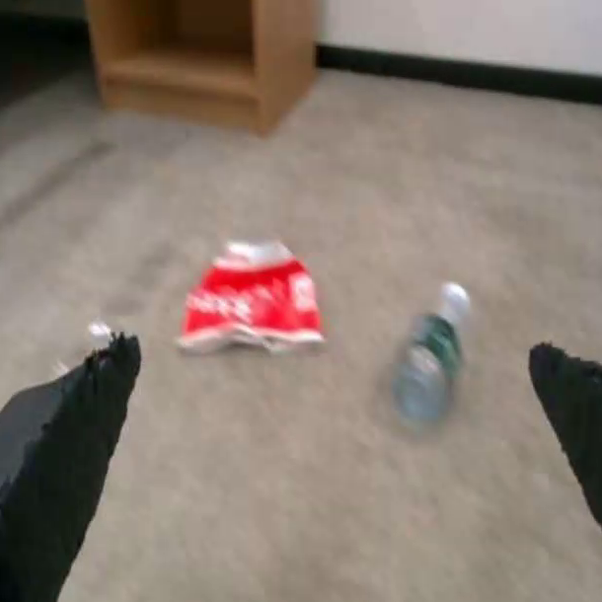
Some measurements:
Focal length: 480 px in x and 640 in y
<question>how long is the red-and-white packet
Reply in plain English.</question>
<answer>The object referred to as the red-and-white packet is roughly 15.1 centimetres long.</answer>
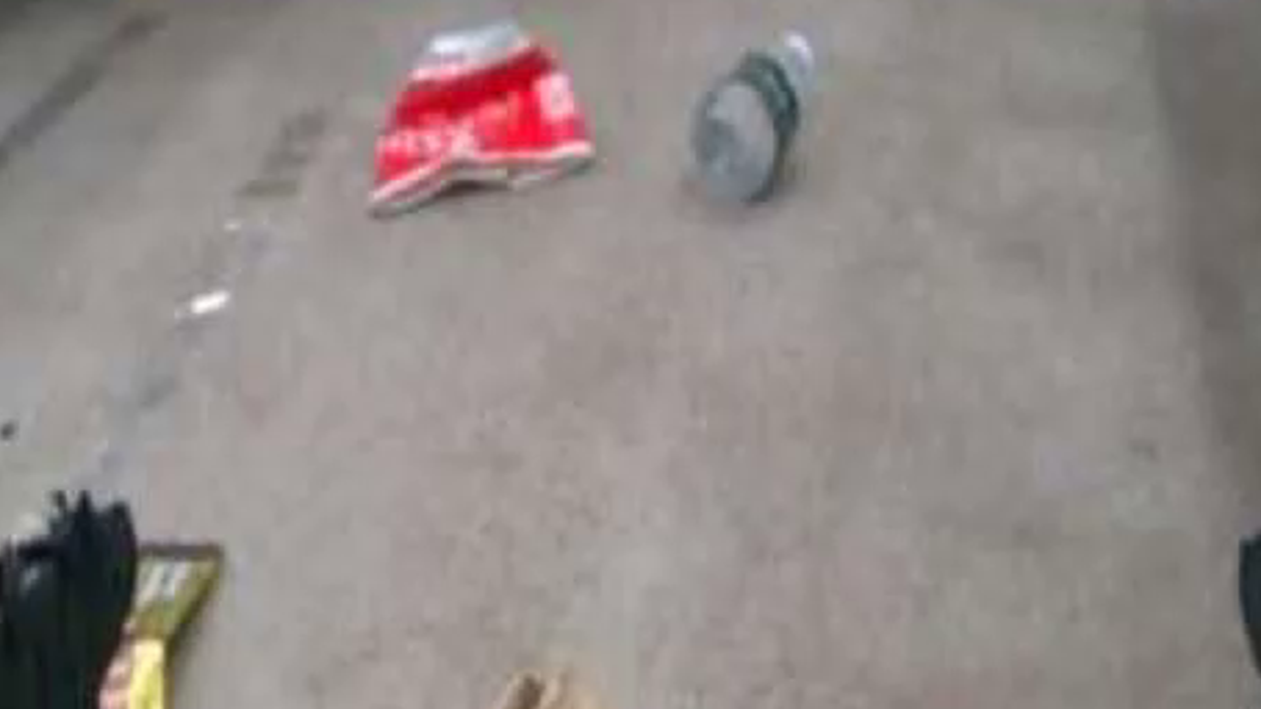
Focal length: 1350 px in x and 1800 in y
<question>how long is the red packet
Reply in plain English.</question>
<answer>The object referred to as the red packet is roughly 14.3 centimetres long.</answer>
